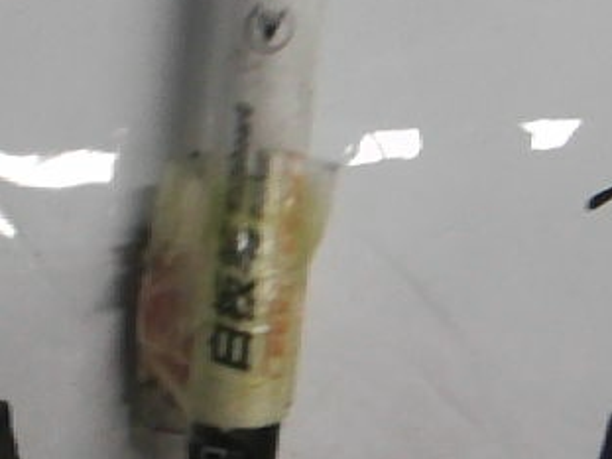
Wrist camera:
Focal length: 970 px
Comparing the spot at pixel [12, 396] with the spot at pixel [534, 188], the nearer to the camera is the spot at pixel [12, 396].
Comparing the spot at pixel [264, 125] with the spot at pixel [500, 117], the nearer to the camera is the spot at pixel [264, 125].
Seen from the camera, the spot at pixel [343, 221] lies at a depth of 17.2 centimeters.
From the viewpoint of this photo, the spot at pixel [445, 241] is 18.4 centimeters away.
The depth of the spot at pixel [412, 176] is 17.8 centimeters.
